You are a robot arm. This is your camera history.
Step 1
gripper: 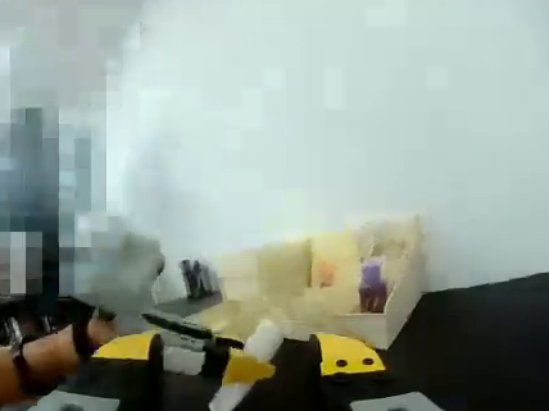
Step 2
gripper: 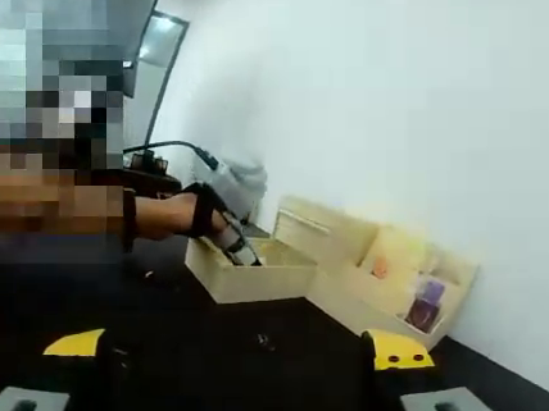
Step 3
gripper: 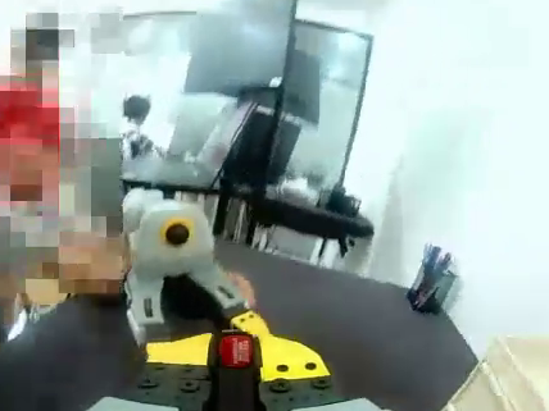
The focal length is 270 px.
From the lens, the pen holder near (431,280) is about 52.5 cm away.
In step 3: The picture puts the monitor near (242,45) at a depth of 61.4 cm.
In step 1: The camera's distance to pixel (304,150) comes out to 61.2 cm.
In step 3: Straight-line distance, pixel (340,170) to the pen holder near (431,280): 200.7 cm.
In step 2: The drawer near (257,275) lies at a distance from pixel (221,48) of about 153.4 cm.
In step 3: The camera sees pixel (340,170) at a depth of 245.7 cm.
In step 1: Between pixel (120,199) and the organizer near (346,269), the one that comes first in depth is the organizer near (346,269).
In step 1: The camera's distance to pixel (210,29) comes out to 77.6 cm.
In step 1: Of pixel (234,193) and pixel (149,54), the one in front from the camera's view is pixel (234,193).
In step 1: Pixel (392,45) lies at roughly 42.7 cm from the camera.
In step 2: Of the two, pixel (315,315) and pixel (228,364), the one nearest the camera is pixel (228,364).
